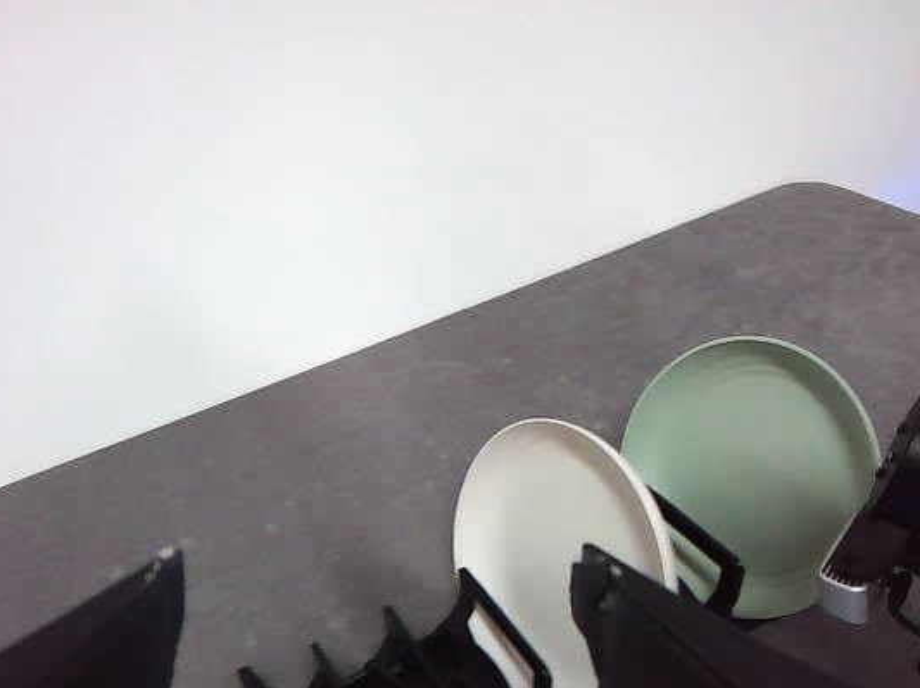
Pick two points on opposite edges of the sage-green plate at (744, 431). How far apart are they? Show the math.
Physical size ≈ 14.1 cm
Edge pixels: (693, 517), (858, 401)
Size in pixels = √((858 − 693)² + (517 − 401)²) = 202 px
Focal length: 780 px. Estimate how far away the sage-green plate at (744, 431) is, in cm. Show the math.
Depth = focal length × physical size ÷ size in pixels = 780 × 14.1 ÷ 202 = 54.4 cm
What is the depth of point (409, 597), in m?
0.65
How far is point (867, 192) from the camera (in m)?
1.21
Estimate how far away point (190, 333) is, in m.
0.85
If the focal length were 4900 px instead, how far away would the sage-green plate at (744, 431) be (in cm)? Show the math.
Depth = focal length × physical size ÷ size in pixels = 4900 × 14.1 ÷ 202 = 342.0 cm
